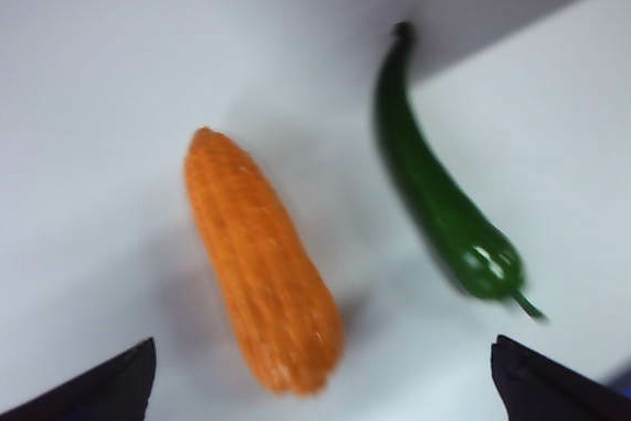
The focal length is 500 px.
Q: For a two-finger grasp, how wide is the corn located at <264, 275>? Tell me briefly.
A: roughly 4.0 centimetres
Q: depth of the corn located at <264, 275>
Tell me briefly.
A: Approximately 20.7 centimetres.
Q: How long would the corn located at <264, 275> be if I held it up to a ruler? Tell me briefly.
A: Roughly 14.1 centimetres.
